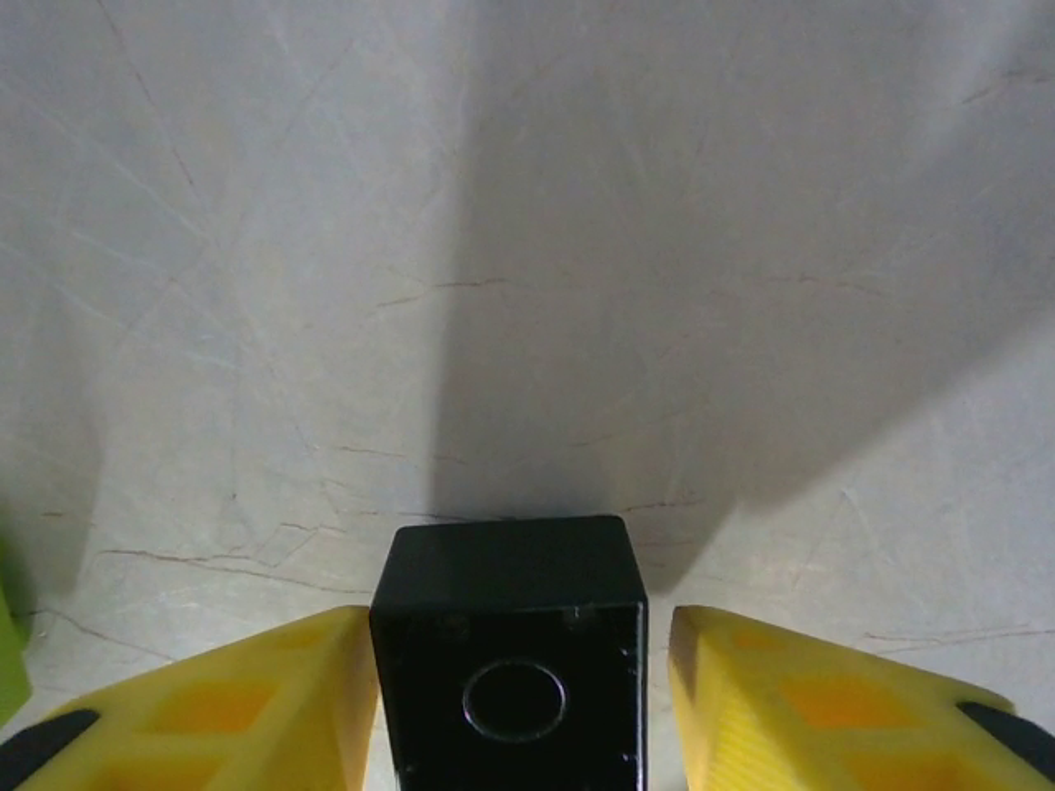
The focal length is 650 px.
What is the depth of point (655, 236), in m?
0.083
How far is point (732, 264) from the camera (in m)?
0.084
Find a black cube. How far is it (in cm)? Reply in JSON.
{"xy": [511, 625], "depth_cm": 7.4}
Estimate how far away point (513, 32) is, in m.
0.076
